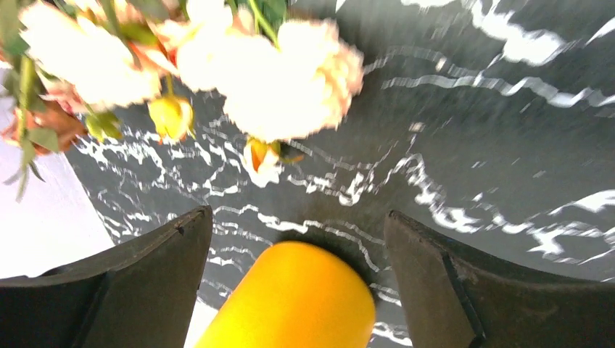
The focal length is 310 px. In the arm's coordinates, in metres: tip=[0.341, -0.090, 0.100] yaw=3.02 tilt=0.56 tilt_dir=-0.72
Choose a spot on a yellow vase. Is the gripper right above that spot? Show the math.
Yellow vase: pixel (299, 302)
Going straight down, the gripper lands at: (353, 145)
Error right in the picture ≈ -0.010 m
Error up in the picture ≈ -0.104 m
Picture right, in the arm's axes = (cos(yaw), sin(yaw)) = (cos(3.02), sin(3.02)) = (-0.993, 0.121)
Picture up, in the arm's axes = (-sin(yaw), cos(yaw)) = (-0.121, -0.993)
Move = error right × picture right + error up × picture up = -0.010 × (-0.993, 0.121) + (-0.104) × (-0.121, -0.993) = (0.023, 0.102) m
Goal = tip + move = (0.341, -0.090) + (0.023, 0.102) = (0.364, 0.012) m
Distance to move = √(0.023² + 0.102²) = 0.105 m
Lined up (within 0.02 m)? 0.105 ≥ 0.02, so no
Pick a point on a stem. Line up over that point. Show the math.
Stem: pixel (259, 17)
Going straight down, the gripper lands at: (353, 145)
Error right in the picture ≈ -0.054 m
Error up in the picture ≈ 0.076 m
Picture right, in the arm's axes = (cos(yaw), sin(yaw)) = (cos(3.02), sin(3.02)) = (-0.993, 0.121)
Picture up, in the arm's axes = (-sin(yaw), cos(yaw)) = (-0.121, -0.993)
Move = error right × picture right + error up × picture up = -0.054 × (-0.993, 0.121) + 0.076 × (-0.121, -0.993) = (0.044, -0.082) m
Goal = tip + move = (0.341, -0.090) + (0.044, -0.082) = (0.385, -0.172) m
Distance to move = √(0.044² + (-0.082)²) = 0.093 m
Lined up to begin with (within 0.02 m)? 0.093 ≥ 0.02, so no
